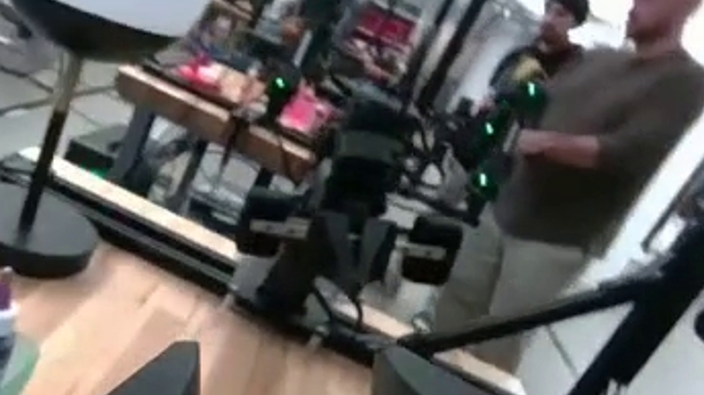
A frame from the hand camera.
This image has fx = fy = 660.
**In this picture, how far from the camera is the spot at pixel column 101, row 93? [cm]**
411.1 cm

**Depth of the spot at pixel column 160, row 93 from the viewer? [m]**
1.880 m

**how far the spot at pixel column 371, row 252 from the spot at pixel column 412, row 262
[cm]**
5.0 cm

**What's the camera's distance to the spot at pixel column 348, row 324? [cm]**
80.0 cm

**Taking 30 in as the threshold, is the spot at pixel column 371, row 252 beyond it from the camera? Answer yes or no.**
no

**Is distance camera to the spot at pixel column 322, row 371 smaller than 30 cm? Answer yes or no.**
no

